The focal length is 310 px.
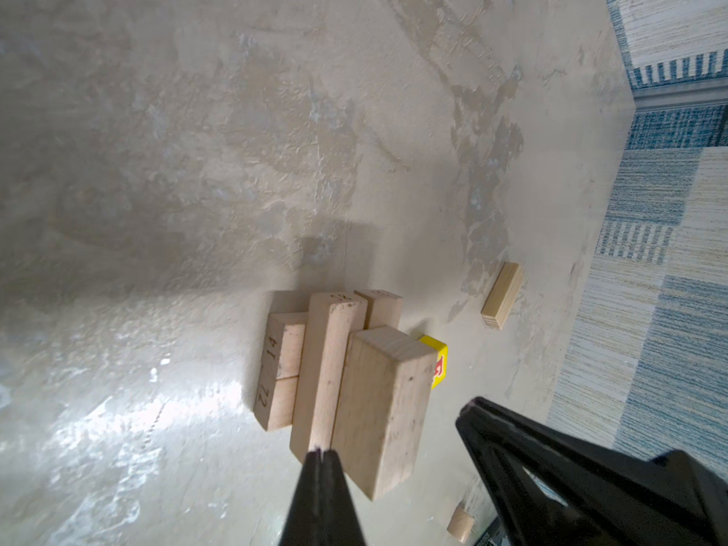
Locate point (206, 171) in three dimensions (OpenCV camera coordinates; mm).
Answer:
(-59, -36, 107)

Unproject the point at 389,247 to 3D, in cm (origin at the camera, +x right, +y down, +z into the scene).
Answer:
(1.4, -1.5, 19.6)

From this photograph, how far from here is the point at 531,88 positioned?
29.2cm

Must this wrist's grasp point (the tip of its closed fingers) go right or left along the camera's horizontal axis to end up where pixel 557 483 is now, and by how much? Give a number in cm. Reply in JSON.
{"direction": "right", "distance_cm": 8.8}

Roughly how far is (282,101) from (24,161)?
3.44 inches

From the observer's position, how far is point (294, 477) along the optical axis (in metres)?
0.182

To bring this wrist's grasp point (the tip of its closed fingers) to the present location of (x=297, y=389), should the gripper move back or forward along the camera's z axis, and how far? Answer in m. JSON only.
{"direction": "forward", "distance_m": 0.051}

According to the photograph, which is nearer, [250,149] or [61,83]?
[61,83]

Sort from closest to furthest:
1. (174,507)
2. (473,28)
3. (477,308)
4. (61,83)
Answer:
(61,83)
(174,507)
(473,28)
(477,308)

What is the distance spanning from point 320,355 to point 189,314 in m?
0.057

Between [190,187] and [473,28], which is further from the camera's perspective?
[473,28]

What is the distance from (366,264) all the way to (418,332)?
88 millimetres

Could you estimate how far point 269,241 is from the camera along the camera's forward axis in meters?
0.133

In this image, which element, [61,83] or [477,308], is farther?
[477,308]

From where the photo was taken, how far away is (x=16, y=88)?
0.067 m

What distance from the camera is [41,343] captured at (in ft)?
0.271

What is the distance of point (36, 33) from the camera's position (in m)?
0.068

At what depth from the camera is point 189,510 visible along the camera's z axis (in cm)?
13.4

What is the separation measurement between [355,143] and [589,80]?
403 mm

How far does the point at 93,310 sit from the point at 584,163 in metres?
0.575

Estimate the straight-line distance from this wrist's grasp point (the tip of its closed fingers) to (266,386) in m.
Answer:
0.058

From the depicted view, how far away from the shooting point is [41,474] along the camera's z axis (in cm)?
9.0

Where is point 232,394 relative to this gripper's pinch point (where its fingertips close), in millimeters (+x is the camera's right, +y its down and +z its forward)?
(-48, 5, 43)

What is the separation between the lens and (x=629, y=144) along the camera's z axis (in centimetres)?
68.0

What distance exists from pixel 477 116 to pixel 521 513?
0.225 m

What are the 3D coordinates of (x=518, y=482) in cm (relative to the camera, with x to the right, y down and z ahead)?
(6.8, 8.8, 15.2)

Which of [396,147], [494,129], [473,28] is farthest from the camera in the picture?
[494,129]
